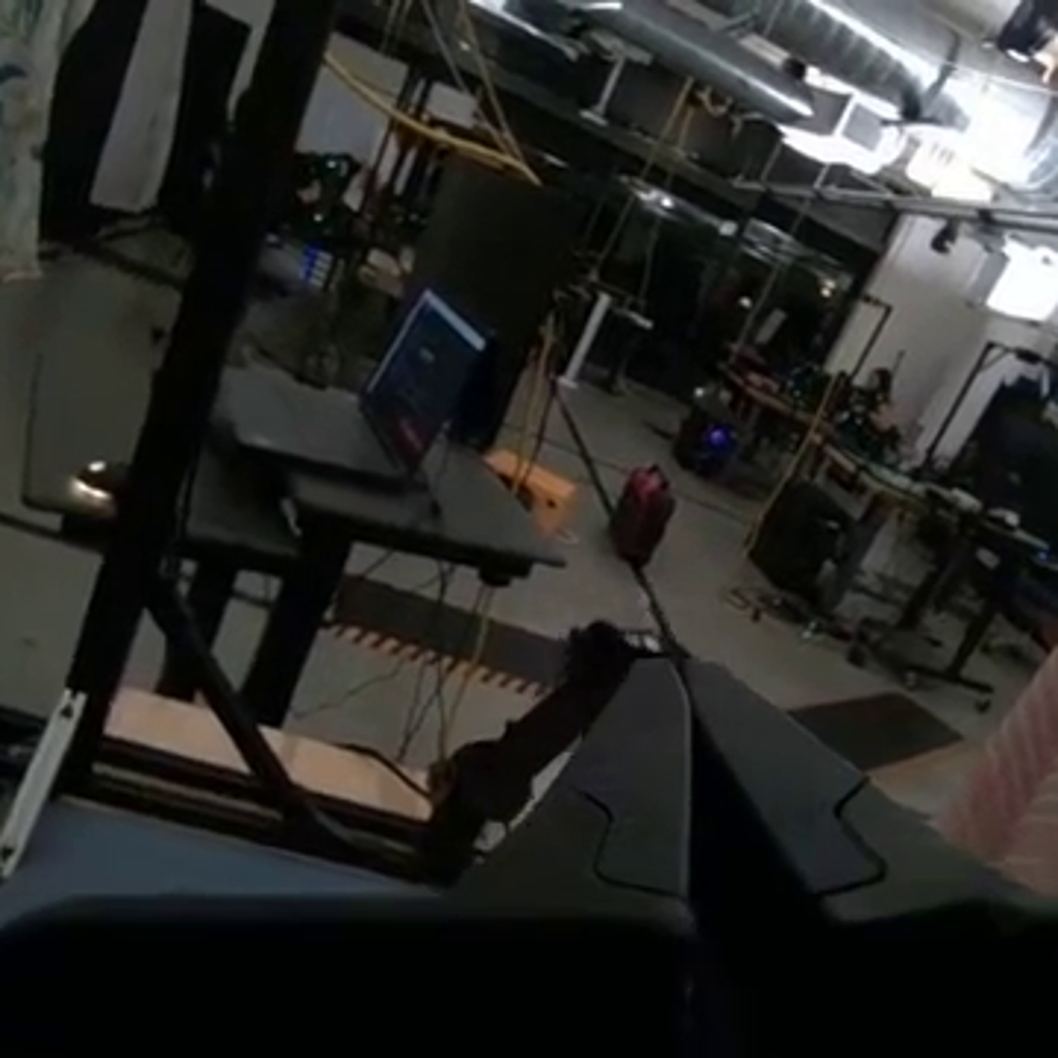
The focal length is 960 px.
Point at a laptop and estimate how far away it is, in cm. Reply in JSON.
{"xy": [424, 374], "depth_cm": 156.2}
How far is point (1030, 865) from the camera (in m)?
1.851
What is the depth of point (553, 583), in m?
4.194
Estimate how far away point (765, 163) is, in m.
5.864
